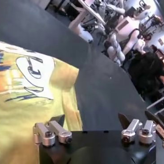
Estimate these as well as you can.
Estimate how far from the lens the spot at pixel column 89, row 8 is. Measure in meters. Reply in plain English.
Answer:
The depth of the spot at pixel column 89, row 8 is 1.281 m.
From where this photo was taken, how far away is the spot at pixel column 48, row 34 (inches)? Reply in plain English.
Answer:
The estimated depth of the spot at pixel column 48, row 34 from the camera is 16.6 in.
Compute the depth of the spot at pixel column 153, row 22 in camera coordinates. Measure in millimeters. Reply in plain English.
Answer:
The distance between the lens and the spot at pixel column 153, row 22 is 2345 mm.
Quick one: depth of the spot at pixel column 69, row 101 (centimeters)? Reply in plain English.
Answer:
Along the camera's viewing axis, the spot at pixel column 69, row 101 is 30.1 cm out.
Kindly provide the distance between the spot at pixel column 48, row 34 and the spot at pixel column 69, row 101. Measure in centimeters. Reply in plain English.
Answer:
Between the spot at pixel column 48, row 34 and the spot at pixel column 69, row 101, the distance is 22.4 cm.
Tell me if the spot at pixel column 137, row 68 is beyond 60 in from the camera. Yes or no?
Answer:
Yes
